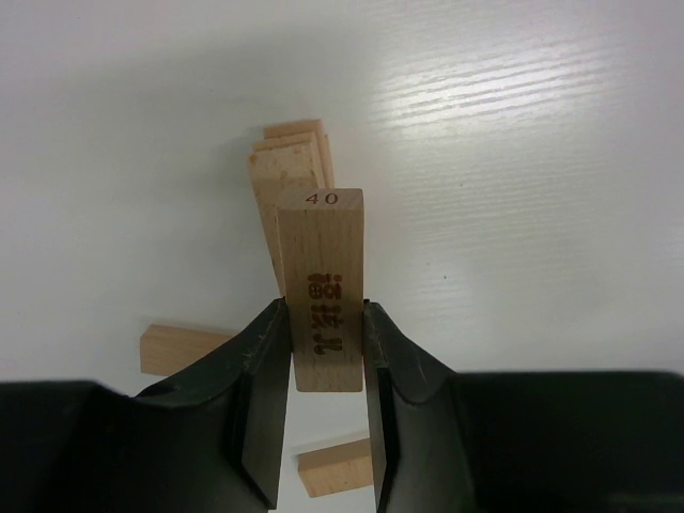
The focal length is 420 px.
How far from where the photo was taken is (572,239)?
22.1 cm

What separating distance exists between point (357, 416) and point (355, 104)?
0.185 m

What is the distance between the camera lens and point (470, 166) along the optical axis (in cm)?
20.8

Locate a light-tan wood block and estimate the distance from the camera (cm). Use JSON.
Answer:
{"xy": [323, 280], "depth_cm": 12.9}

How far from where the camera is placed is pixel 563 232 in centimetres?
21.9

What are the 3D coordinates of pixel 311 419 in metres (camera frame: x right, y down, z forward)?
(-0.022, 0.103, 0.265)

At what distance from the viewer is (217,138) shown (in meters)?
0.206

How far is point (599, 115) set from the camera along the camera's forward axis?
7.82 inches

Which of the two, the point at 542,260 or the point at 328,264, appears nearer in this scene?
the point at 328,264

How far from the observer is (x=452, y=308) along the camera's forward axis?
0.775ft

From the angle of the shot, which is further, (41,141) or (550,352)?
(550,352)

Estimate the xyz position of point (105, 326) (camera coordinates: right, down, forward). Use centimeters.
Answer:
(-14.2, 4.1, 24.4)

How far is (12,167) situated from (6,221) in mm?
31

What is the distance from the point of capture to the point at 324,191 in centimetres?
12.8

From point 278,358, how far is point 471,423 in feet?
0.278

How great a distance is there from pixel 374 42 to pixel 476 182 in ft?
0.271

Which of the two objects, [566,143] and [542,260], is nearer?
[566,143]

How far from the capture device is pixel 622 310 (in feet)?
0.771
